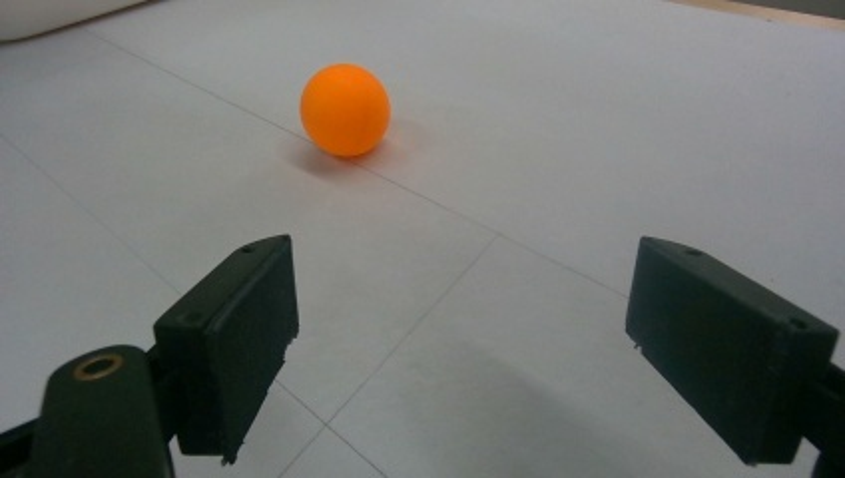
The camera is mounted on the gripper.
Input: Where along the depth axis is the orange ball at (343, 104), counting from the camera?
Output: 180 mm
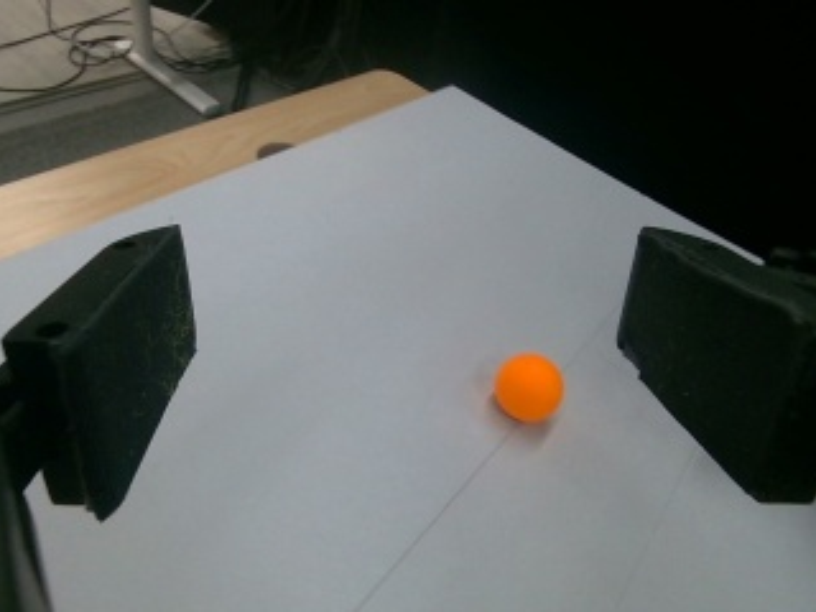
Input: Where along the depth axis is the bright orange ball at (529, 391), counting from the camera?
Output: 317 mm
